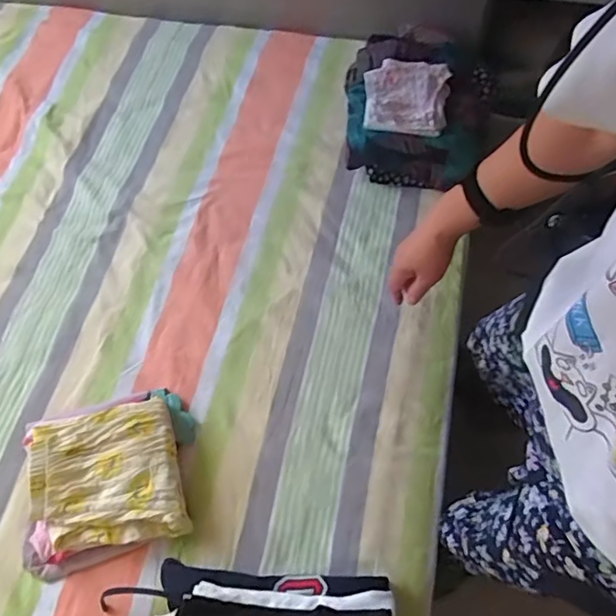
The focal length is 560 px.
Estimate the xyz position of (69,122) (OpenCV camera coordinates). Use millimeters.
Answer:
(-549, -428, 1279)

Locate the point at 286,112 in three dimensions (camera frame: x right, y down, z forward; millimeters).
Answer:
(-50, -458, 1300)

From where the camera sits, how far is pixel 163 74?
1355 millimetres

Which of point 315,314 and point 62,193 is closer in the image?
point 315,314

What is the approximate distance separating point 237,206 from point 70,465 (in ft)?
1.908

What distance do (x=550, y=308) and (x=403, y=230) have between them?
637 mm

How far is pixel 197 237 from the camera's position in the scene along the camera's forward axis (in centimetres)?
109.8

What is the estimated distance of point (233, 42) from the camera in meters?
1.398

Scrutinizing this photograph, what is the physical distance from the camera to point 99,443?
892 mm

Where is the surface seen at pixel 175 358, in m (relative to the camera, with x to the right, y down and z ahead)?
(-0.239, 0.090, 1.004)

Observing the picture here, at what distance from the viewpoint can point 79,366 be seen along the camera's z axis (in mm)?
1014

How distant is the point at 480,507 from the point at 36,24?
5.117ft

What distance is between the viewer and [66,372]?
1009mm

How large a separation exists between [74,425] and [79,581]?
0.237 meters

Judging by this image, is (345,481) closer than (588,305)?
No

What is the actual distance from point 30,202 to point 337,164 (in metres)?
0.654

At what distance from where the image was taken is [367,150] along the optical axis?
1103mm

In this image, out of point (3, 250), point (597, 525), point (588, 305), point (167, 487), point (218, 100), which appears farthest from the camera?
point (218, 100)

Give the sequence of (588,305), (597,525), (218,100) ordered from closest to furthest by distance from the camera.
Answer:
(588,305)
(597,525)
(218,100)

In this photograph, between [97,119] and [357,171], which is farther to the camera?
[97,119]

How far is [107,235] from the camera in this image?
44.54 inches

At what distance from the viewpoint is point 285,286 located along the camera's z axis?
1.060m

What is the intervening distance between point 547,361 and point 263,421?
23.92 inches
